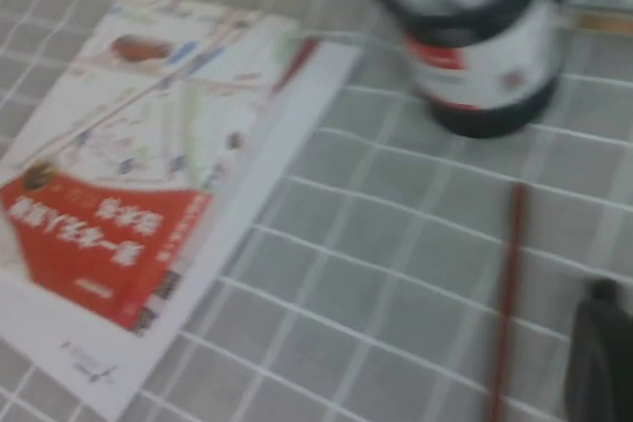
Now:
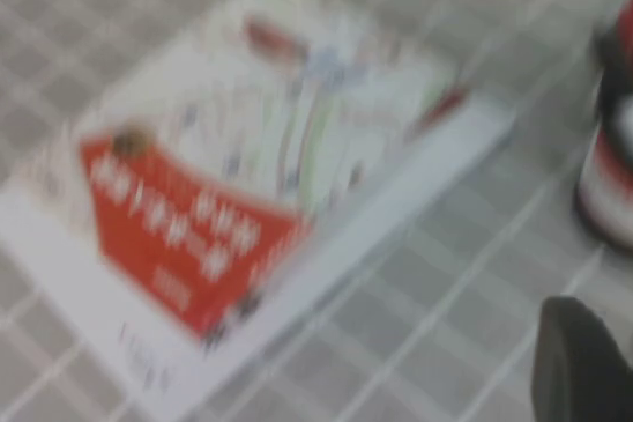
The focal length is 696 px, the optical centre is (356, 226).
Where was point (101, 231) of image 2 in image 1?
[26, 263]
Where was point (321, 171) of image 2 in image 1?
[203, 150]
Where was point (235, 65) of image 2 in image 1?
[112, 86]
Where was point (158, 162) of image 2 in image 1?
[63, 189]
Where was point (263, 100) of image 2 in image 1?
[142, 106]
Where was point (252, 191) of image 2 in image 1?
[147, 186]
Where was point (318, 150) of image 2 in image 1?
[196, 133]
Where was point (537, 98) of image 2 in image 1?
[377, 26]
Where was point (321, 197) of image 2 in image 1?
[207, 171]
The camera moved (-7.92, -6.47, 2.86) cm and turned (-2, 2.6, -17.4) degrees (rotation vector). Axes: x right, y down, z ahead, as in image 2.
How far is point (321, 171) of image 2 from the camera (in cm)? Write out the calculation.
In image 1: (203, 150)
Lens distortion: small
Corrected for the turn = (203, 150) rotated by (2, -2.6, 17.4) degrees = (203, 77)
Parallax in x = 203 - 321 = -118 px
Pixels from centre = 203 - 356 = -153 px
Depth = (focal length · move right - pixels from centre · move ahead) / parallax = (696 · (-7.92) - (-153) · 2.86) / (-118) = (-5512.32 - (-437.58)) / (-118) = -5074.74 / (-118) = 43.0 cm
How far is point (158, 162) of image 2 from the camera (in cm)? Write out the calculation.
In image 1: (63, 189)
Lens distortion: small
Corrected for the turn = (63, 189) rotated by (2, -2.6, 17.4) degrees = (53, 71)
Parallax in x = 53 - 158 = -105 px
Pixels from centre = 53 - 356 = -303 px
Depth = (focal length · move right - pixels from centre · move ahead) / parallax = (696 · (-7.92) - (-303) · 2.86) / (-105) = (-5512.32 - (-866.58)) / (-105) = -4645.74 / (-105) = 44.2 cm
